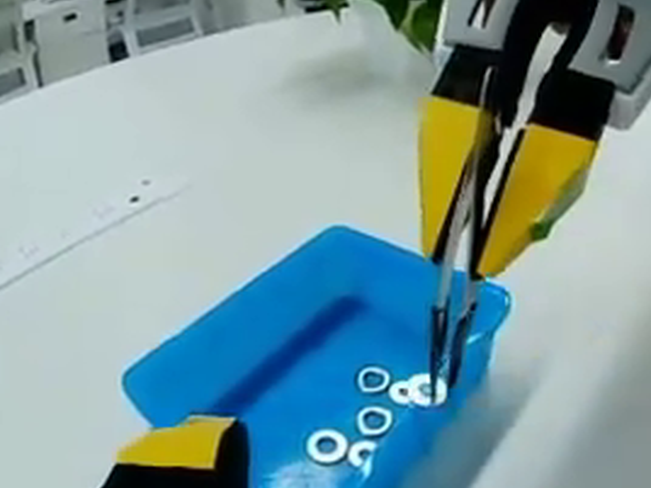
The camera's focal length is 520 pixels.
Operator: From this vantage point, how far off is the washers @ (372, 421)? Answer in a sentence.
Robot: In this image, the depth of the washers @ (372, 421) is roughly 10.1 inches.
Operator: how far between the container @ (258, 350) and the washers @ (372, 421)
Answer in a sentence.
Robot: The estimated distance from the washers @ (372, 421) to the container @ (258, 350) is 3.0 inches.
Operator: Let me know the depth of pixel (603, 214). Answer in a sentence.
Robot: From where the picture was taken, pixel (603, 214) is about 15.7 inches away.
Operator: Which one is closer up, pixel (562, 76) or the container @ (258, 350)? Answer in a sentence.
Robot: Checking pixel (562, 76) against the container @ (258, 350), the one with less depth is pixel (562, 76).
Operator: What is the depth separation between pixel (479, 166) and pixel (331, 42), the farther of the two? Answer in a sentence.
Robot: Seen from the camera, pixel (331, 42) lies further off than pixel (479, 166) by about 33.3 inches.
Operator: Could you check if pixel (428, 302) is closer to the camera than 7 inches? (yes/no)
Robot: No
